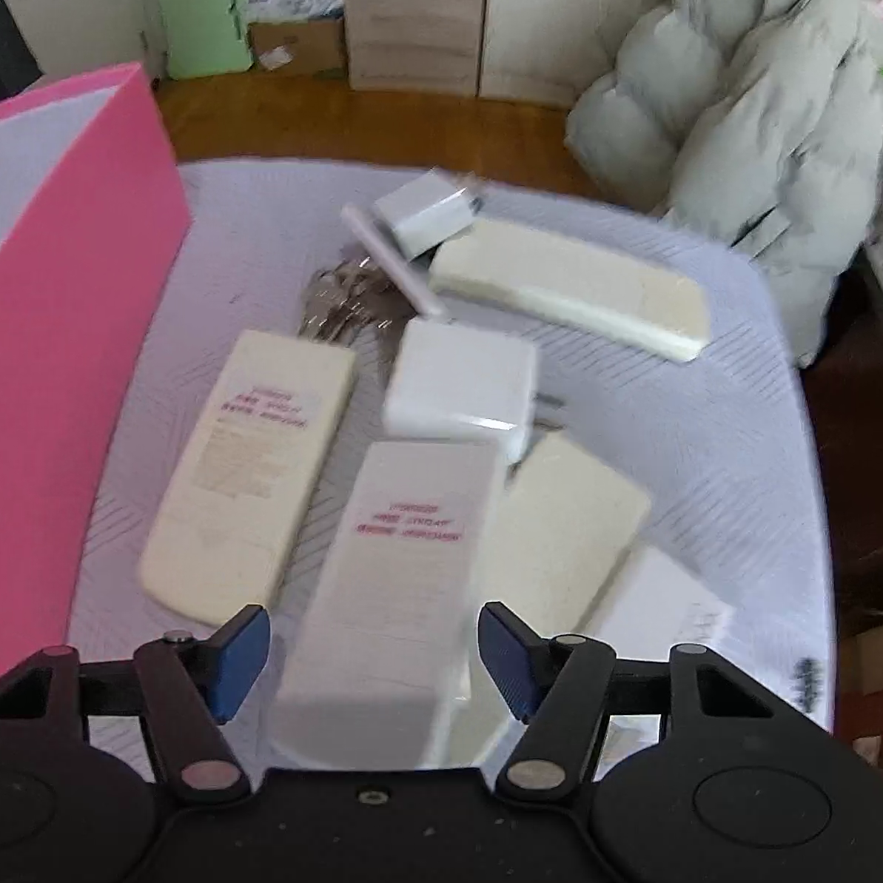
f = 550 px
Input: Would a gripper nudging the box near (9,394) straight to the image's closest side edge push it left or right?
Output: Left.
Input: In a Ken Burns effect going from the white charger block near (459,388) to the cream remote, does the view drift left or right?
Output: Left.
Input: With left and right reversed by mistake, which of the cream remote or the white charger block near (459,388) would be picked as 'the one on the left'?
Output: The white charger block.
